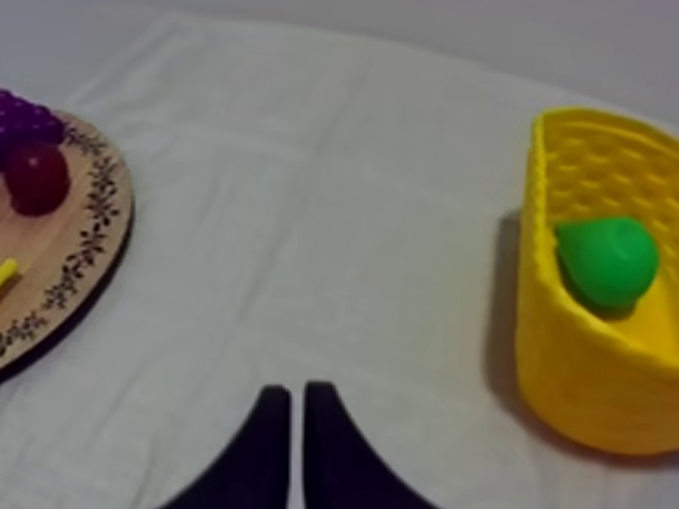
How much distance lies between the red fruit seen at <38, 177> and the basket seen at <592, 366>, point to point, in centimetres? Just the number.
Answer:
35.3
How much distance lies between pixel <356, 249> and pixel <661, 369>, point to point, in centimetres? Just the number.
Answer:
21.9
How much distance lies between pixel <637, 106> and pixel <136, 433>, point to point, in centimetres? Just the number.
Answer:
58.0
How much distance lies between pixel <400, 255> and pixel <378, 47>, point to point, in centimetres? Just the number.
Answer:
30.5
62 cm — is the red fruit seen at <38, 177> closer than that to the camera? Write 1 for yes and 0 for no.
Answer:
1
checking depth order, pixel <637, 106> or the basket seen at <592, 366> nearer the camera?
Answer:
basket seen at <592, 366>
